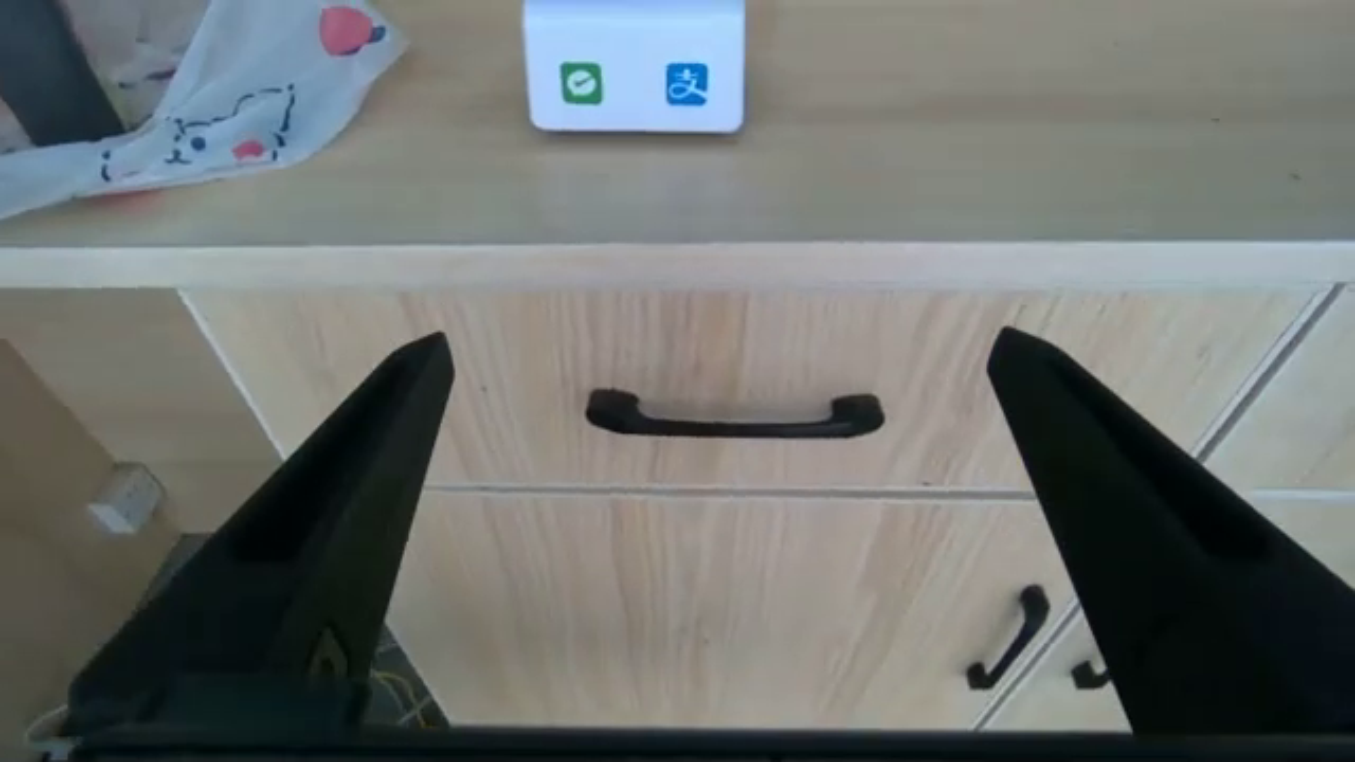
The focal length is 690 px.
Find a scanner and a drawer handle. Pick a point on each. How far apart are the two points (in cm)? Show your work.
Scanner: at (636, 62), depth ≈ 29.1 cm
Drawer handle: at (735, 428), depth ≈ 31.1 cm
Gap in the image plane ≈ 16.2 cm
Depth gap = 31.1 − 29.1 = 2.0 cm
Straight-line distance = √(gap in the image plane² + depth gap²) = √(16.2² + 2.0²) = 16.3 cm
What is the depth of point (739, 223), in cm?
26.6
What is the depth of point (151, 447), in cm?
109.5
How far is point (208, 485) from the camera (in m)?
1.179
